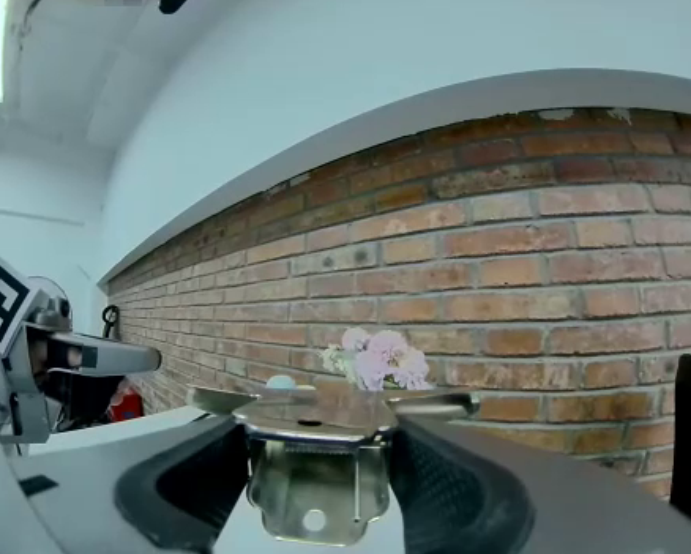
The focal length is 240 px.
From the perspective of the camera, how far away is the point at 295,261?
596mm

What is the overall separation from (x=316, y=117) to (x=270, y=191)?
305mm

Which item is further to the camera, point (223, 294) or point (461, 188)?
point (223, 294)

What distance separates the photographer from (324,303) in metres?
0.54

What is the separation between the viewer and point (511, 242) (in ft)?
1.22

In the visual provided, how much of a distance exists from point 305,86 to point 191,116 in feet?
2.03

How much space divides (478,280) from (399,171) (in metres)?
0.27

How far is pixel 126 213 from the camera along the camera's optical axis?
1.11 meters

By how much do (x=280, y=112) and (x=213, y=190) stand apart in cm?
27.6

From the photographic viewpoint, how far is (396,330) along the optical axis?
1.487 feet

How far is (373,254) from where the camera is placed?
496 mm

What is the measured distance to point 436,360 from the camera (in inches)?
16.15

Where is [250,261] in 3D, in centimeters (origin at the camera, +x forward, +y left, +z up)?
(68.5, 28.8, 5.0)

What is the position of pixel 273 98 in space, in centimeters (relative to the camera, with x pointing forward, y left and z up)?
(48.6, 16.3, 43.1)

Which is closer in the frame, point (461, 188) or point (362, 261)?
point (461, 188)

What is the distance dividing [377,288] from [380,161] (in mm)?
281

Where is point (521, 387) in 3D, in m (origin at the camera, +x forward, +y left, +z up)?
(0.332, -0.300, -0.179)

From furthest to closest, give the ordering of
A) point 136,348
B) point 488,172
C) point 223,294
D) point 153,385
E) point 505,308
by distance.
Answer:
point 153,385 > point 223,294 > point 488,172 > point 505,308 > point 136,348

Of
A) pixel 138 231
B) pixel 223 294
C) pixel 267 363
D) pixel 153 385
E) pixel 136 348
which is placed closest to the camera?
pixel 136 348

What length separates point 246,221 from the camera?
2.335 ft

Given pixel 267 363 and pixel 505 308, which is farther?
pixel 267 363

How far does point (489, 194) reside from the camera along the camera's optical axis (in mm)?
397

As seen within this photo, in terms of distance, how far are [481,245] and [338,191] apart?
33.5 centimetres
